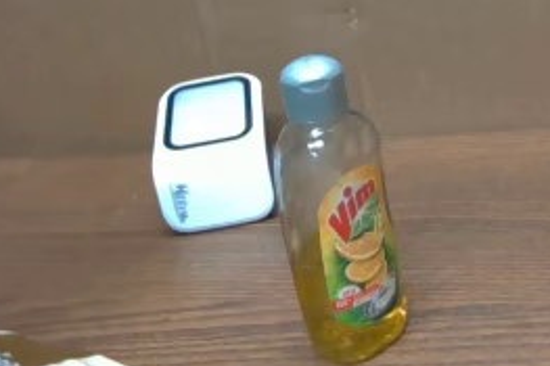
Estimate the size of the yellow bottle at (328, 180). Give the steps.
Actual size ≈ 16.5 cm
Opposite edges: (306, 56), (362, 359)
Apparent size = √((362 - 306)² + (359 - 56)²) = 308 px
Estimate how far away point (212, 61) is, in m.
0.657
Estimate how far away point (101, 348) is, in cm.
42.0
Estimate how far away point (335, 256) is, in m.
0.345
